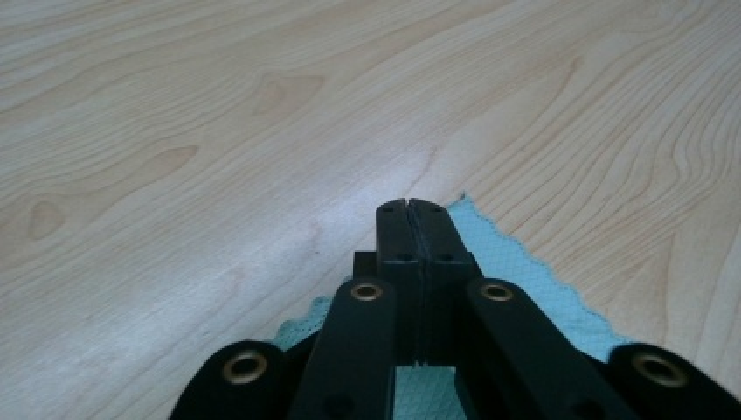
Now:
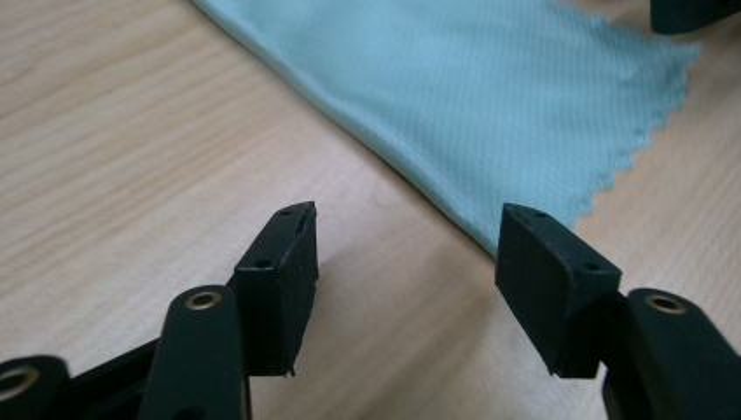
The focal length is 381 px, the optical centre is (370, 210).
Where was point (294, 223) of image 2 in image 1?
on the gripper
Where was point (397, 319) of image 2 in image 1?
out of view
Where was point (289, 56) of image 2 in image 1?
out of view
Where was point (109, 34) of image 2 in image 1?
out of view
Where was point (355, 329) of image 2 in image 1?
out of view
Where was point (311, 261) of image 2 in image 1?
on the gripper
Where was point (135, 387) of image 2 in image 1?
on the gripper
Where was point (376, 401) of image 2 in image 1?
out of view
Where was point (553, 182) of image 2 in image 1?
out of view
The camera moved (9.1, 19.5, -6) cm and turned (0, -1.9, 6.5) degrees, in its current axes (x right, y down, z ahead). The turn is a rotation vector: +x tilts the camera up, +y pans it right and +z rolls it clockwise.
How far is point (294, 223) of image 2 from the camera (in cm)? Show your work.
In image 1: it moves with the camera, so can't triangulate
Depth ≈ 8.5 cm
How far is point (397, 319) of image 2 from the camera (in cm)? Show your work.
In image 1: out of view, so can't triangulate
Depth ≈ 10.8 cm
